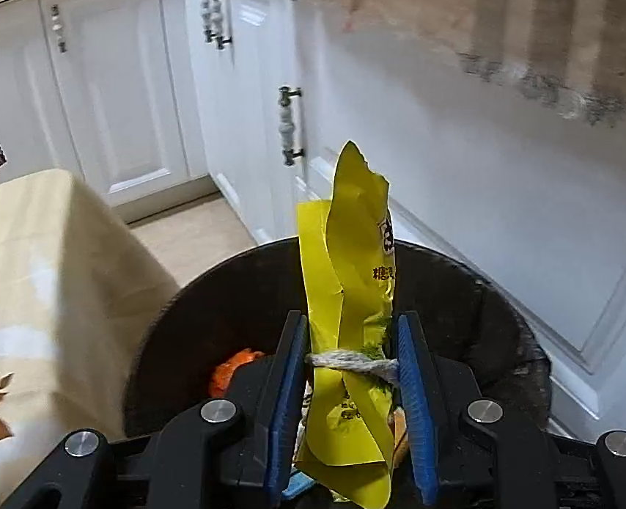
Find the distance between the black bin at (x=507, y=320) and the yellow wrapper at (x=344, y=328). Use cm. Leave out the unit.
23.5
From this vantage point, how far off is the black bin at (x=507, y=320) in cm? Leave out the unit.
30.7
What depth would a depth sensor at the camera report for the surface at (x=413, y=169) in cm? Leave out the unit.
43.0
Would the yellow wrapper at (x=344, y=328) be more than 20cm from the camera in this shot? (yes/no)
no
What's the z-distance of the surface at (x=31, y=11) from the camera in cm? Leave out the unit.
78.2
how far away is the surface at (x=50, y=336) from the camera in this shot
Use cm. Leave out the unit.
21.5
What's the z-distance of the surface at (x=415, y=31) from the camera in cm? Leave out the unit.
26.8
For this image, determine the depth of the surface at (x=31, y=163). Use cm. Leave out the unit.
100.9
